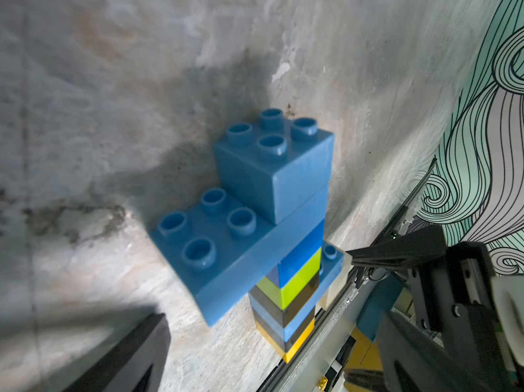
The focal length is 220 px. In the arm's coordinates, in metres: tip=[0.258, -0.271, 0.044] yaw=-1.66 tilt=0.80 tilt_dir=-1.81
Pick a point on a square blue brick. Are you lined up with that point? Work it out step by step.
Square blue brick: pixel (297, 257)
Where the gripper would land if it went straight down: (223, 272)
Gap right in the image: about 0.020 m
Gap up in the image: about 0.018 m
Image right, in the arm's axes = (cos(yaw), sin(yaw)) = (cos(-1.66), sin(-1.66)) = (-0.089, -0.996)
Image up, in the arm's axes = (-sin(yaw), cos(yaw)) = (0.996, -0.089)
Move = gap right * image right + gap up * image up = 0.020 * (-0.089, -0.996) + 0.018 * (0.996, -0.089) = (0.016, -0.022) m
Target = tip + move = (0.258, -0.271) + (0.016, -0.022) = (0.274, -0.293) m
Distance to move = sqrt(0.016^2 + (-0.022)^2) = 0.027 m
Lined up (within 0.02 m)? 0.027 >= 0.02, so no
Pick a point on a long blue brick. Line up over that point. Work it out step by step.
Long blue brick: pixel (221, 260)
Where the gripper would land if it went straight down: (223, 272)
Gap right in the image: about -0.015 m
Gap up in the image: about 0.043 m
Image right, in the arm's axes = (cos(yaw), sin(yaw)) = (cos(-1.66), sin(-1.66)) = (-0.089, -0.996)
Image up, in the arm's axes = (-sin(yaw), cos(yaw)) = (0.996, -0.089)
Move = gap right * image right + gap up * image up = -0.015 * (-0.089, -0.996) + 0.043 * (0.996, -0.089) = (0.044, 0.011) m
Target = tip + move = (0.258, -0.271) + (0.044, 0.011) = (0.302, -0.260) m
Distance to move = sqrt(0.044^2 + 0.011^2) = 0.045 m
Already lined up (within 0.02 m)? 0.045 >= 0.02, so no
